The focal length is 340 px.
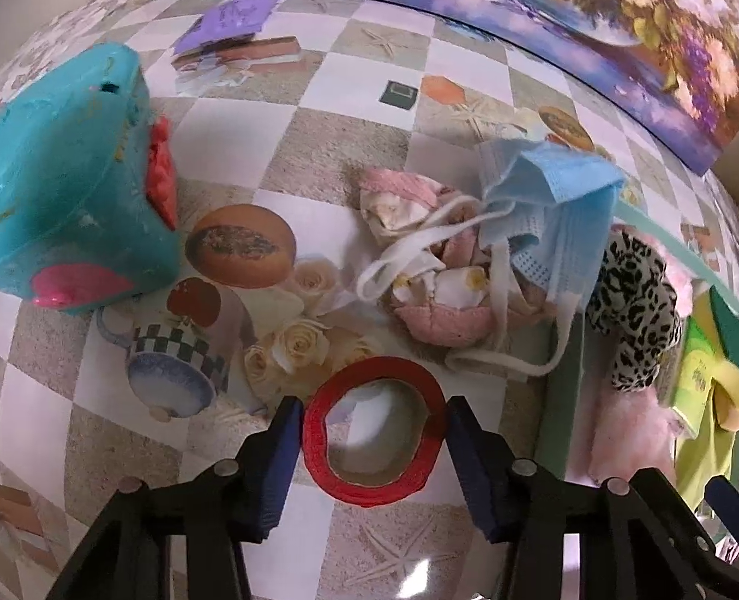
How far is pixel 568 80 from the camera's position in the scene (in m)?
0.226

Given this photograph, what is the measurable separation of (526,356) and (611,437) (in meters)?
0.061

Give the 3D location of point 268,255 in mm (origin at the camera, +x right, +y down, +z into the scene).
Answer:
(-44, -20, 140)

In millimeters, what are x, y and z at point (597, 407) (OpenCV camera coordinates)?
(120, 54, 139)

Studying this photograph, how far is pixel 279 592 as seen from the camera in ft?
0.329

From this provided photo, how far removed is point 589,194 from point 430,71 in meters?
0.146

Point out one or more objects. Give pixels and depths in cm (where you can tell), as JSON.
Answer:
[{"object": "red tape roll", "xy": [372, 429], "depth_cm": 12.8}, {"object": "blue face mask", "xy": [546, 200], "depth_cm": 9.6}, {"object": "teal plastic box", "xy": [56, 184]}]

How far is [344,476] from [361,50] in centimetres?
25.4

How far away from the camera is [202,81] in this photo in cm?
16.3

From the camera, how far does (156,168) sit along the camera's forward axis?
9.5 centimetres

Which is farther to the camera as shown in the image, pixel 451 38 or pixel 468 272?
pixel 451 38

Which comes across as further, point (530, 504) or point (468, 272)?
point (468, 272)

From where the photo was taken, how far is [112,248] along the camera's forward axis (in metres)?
0.081

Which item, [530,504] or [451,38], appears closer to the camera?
[530,504]

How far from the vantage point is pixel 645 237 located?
14.8 centimetres

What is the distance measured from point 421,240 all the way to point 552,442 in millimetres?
102

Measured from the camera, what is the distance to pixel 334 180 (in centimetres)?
15.4

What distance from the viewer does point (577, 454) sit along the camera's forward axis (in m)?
0.134
